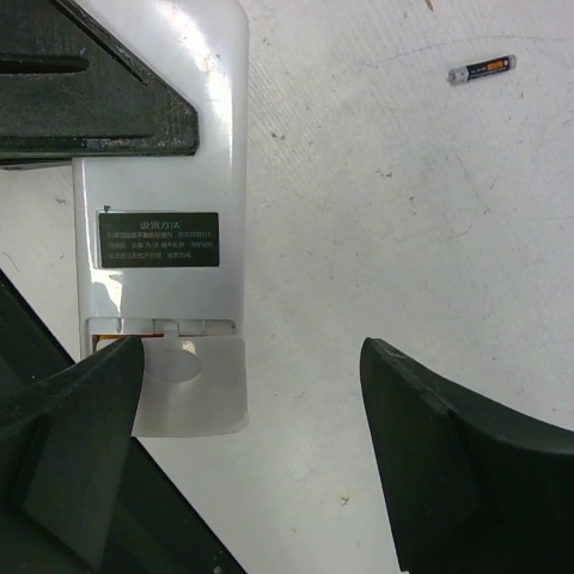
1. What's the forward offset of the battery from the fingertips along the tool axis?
roughly 8.9 inches
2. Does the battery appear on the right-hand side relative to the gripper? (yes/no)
yes
